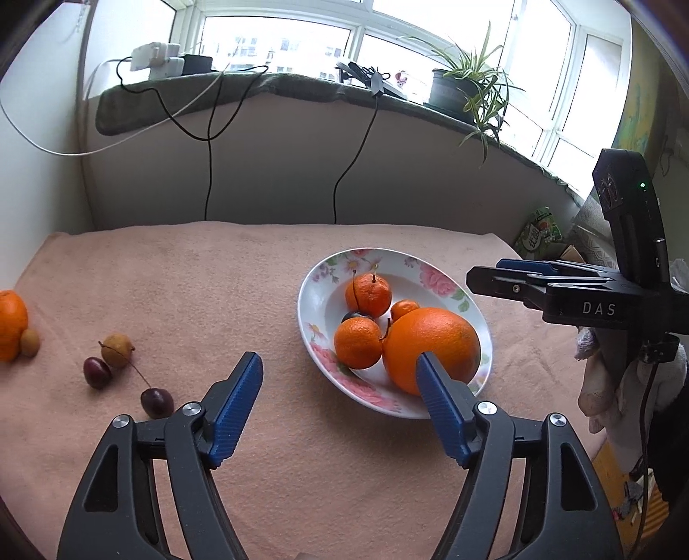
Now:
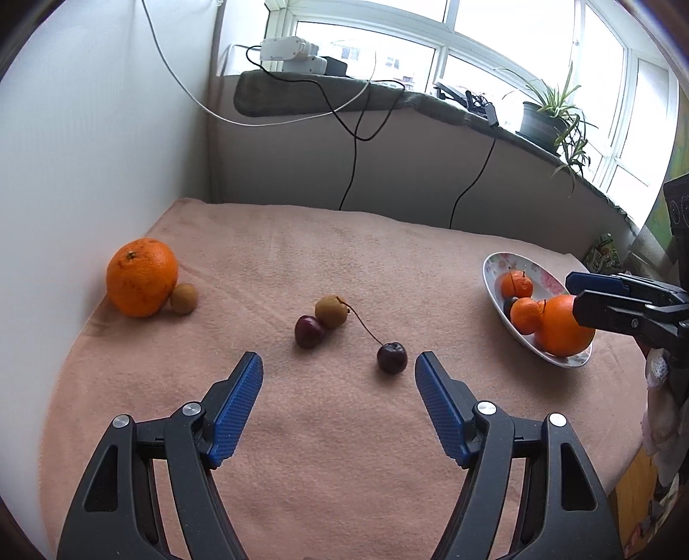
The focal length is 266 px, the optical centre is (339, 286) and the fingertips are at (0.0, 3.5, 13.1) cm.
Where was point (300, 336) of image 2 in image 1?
[88, 378]
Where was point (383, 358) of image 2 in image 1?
[145, 404]
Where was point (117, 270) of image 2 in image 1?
out of view
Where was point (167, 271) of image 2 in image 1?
[14, 320]
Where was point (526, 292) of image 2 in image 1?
[376, 304]
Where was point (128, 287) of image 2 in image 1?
out of view
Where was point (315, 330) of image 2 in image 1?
[98, 372]
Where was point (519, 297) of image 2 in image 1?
[361, 312]
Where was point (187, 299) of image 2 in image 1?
[30, 343]
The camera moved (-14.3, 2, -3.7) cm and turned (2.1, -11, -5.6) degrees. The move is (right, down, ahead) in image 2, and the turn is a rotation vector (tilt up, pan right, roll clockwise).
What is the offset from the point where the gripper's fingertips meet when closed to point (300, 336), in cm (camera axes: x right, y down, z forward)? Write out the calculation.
In image 1: (88, 378)
Lens distortion: too large to triangulate
Estimated depth: about 19.2 cm
Right of the camera = (x - centre x) * depth / focal length = (300 - 339) * 19.2 / 266 = -2.8 cm
Down from the camera = (y - centre y) * depth / focal length = (336 - 286) * 19.2 / 266 = 3.6 cm
Offset = (right, down, depth) - fingertips = (-2.8, 3.6, 19.2) - (0.0, 3.5, 13.1) = (-2.8, 0.1, 6.1) cm
Is that point where the fingertips would close? no
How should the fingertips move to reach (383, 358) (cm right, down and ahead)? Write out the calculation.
In image 1: (145, 404)
Lens distortion: too large to triangulate
Estimated depth: about 18.4 cm
Right of the camera: about 3.2 cm
Down from the camera: about 5.1 cm
Offset = (right, down, depth) - fingertips = (3.2, 5.1, 18.4) - (0.0, 3.5, 13.1) = (3.2, 1.6, 5.3) cm
Is that point where the fingertips would close? no
